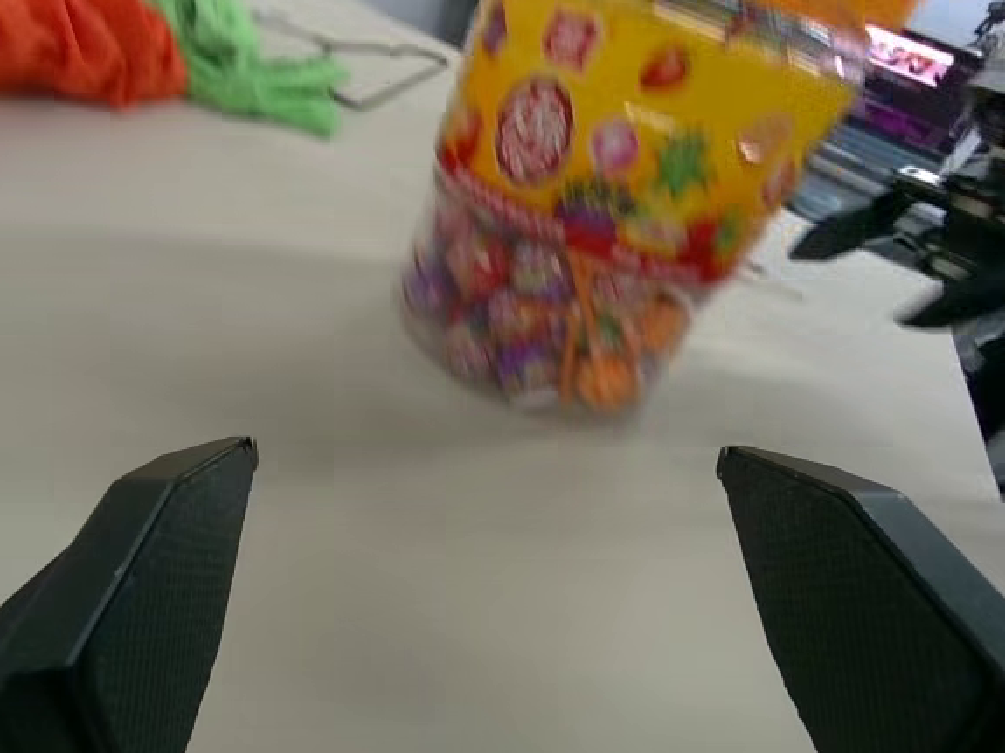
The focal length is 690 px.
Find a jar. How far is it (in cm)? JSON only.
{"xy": [626, 140], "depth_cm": 22.4}
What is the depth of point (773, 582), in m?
0.087
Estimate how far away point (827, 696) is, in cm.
7.4
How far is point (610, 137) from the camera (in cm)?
22.5
